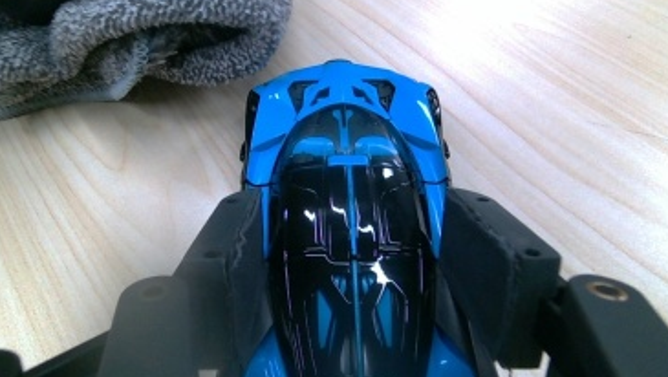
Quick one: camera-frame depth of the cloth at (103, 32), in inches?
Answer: 5.0
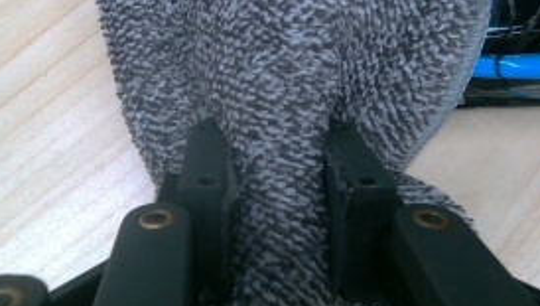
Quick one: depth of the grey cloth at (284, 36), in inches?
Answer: 3.4
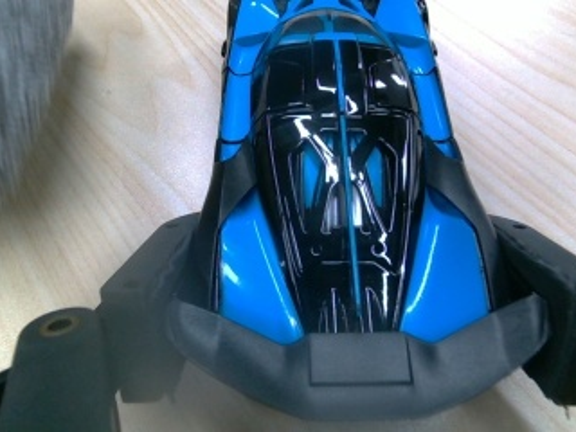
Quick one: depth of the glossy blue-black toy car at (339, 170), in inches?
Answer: 3.0
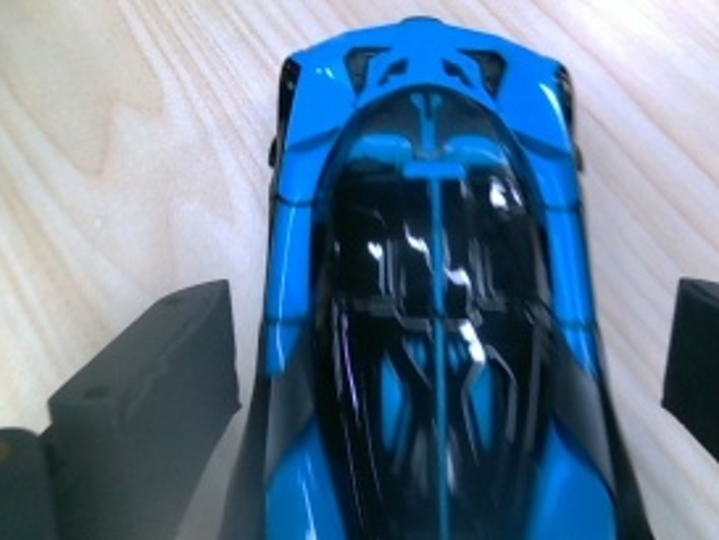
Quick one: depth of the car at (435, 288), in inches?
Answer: 3.1
